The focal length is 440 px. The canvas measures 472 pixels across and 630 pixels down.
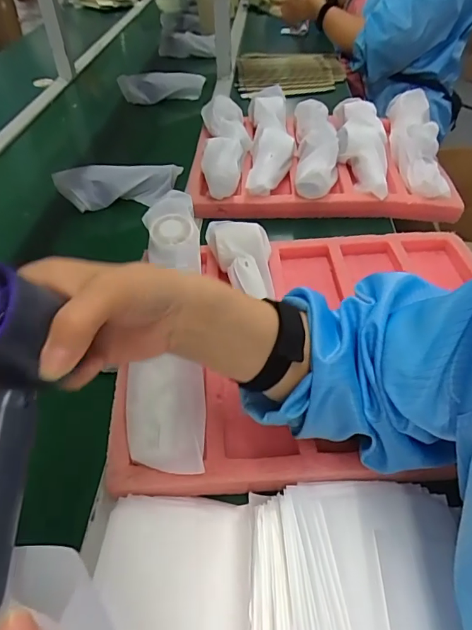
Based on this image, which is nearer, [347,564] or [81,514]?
[347,564]

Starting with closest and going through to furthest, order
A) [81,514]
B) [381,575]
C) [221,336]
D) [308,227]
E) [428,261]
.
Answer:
[221,336] < [381,575] < [81,514] < [428,261] < [308,227]

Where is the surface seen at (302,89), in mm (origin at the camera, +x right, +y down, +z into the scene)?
(169, -569, 1121)

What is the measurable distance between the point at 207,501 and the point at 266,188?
466mm

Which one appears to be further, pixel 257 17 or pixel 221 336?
pixel 257 17

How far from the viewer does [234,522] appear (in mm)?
362

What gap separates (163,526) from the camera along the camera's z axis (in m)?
0.357

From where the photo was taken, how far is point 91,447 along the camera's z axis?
0.403 meters

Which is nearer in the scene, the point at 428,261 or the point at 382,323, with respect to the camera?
the point at 382,323

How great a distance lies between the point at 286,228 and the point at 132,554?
1.677 feet

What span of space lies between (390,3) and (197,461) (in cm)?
117.4

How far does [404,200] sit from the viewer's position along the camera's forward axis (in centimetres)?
66.8

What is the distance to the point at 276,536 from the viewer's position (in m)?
0.343

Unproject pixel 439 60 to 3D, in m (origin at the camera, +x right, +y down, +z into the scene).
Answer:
(0.524, -0.655, 1.139)

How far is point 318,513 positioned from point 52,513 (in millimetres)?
227

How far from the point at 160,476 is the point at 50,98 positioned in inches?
42.15

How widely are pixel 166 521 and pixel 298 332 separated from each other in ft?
0.616

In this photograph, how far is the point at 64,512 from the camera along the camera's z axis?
38.6 cm

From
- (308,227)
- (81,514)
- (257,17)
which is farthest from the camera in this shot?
(257,17)

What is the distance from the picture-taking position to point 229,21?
5.270ft

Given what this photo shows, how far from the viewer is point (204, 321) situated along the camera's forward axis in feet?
0.957

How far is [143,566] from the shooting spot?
32.7cm

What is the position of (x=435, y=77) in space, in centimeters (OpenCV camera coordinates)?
(53.5, -63.9, 119.0)
